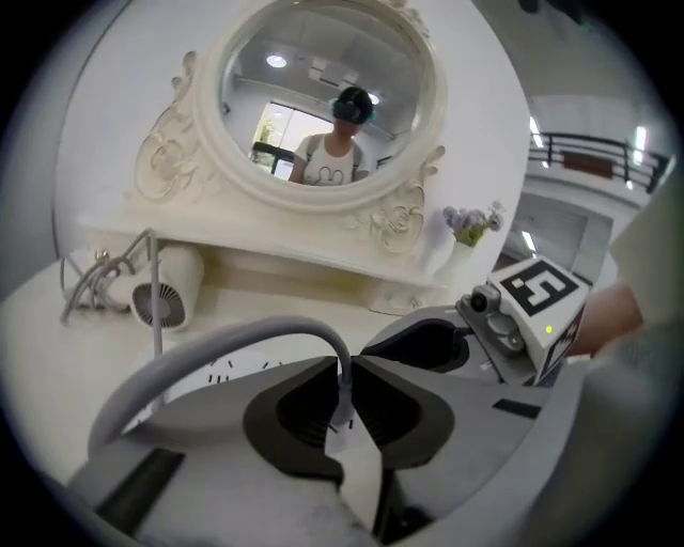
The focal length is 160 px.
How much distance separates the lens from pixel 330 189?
0.291 m

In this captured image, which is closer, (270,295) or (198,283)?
(198,283)

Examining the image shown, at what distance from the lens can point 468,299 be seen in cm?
13.4

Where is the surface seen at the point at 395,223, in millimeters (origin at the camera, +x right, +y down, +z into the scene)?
(124, -116, 356)

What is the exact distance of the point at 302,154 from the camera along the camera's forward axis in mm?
280

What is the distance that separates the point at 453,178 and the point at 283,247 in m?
0.506

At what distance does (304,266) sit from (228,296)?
161 mm

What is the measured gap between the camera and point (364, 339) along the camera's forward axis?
0.241 metres

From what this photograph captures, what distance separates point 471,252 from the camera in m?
0.364

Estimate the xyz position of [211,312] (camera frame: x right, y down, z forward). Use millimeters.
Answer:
(-176, 52, 178)

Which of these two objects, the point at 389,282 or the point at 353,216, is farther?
the point at 353,216

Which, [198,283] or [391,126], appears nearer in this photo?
[198,283]

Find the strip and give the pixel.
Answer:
(224, 377)

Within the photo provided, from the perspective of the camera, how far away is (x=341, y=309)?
29.7 centimetres

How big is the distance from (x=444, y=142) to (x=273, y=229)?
49.2 centimetres

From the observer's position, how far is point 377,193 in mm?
319

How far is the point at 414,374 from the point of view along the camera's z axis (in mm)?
70

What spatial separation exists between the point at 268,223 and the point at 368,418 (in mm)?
323
